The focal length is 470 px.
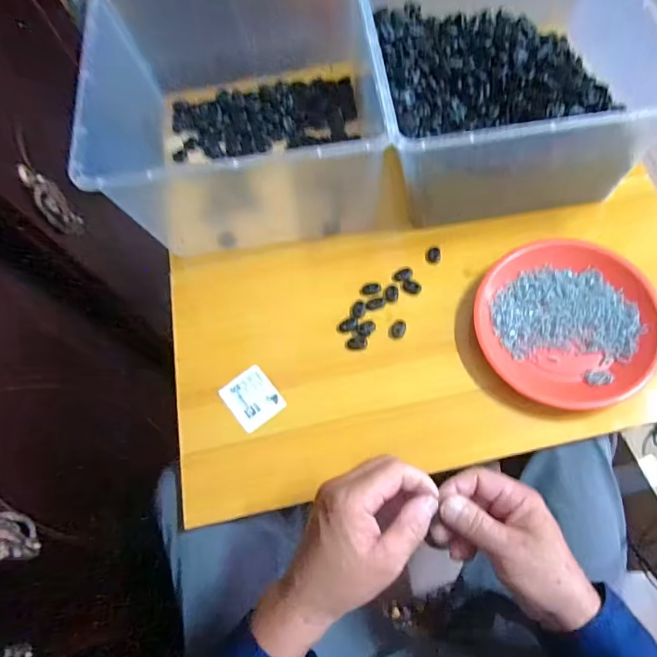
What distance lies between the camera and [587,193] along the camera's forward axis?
532 millimetres

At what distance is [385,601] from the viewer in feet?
1.898

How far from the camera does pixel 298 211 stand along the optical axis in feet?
1.981

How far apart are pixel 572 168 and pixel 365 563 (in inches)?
17.60

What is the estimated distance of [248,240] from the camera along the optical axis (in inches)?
23.51

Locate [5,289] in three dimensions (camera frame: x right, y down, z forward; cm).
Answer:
(-31.1, -3.2, 52.5)

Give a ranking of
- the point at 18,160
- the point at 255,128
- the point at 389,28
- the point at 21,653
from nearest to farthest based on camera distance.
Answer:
the point at 21,653 < the point at 18,160 < the point at 389,28 < the point at 255,128

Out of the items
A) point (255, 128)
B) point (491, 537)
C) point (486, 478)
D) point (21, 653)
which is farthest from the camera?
point (255, 128)

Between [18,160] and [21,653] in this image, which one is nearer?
[21,653]

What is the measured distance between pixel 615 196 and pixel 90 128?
1.929ft

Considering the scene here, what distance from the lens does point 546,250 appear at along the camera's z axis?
0.504m

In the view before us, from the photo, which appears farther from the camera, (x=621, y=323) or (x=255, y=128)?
(x=255, y=128)

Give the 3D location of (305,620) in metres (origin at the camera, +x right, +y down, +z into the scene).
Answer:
(-0.014, 0.197, 0.299)

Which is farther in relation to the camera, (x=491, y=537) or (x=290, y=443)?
(x=290, y=443)

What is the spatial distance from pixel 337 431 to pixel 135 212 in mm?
311

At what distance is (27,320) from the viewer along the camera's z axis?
55.1 centimetres

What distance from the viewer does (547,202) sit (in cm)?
54.3

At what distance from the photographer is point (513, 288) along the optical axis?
49.9cm

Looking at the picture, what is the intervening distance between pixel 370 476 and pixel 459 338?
0.232 meters

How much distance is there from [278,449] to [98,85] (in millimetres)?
426

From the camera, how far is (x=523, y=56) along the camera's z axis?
0.600 metres

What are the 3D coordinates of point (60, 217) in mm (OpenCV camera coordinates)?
(-289, -117, 593)

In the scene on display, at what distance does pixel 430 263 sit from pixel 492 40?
308 millimetres
